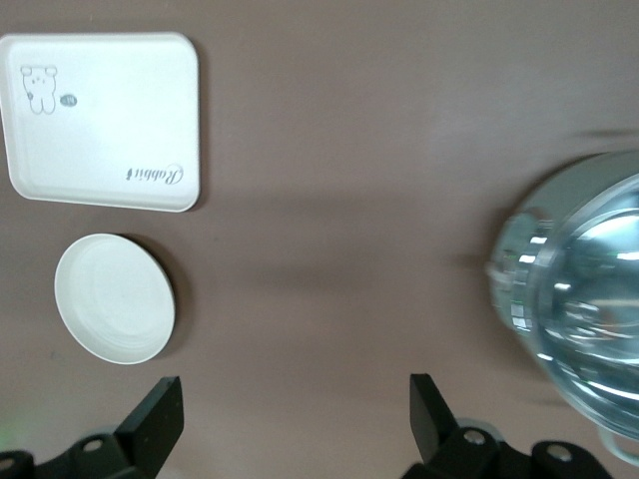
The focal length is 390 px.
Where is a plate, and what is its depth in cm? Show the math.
Location: (114, 293)
Endpoints: (65, 250), (163, 347)
Size in pixels = √((163 - 65)² + (347 - 250)²) = 138 px
Actual size ≈ 20.1 cm
Depth = focal length × actual size / size in pixels = 390 × 20.1 / 138 = 56.8 cm
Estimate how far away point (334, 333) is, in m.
0.511
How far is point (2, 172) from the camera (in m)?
0.581
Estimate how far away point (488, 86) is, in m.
0.409
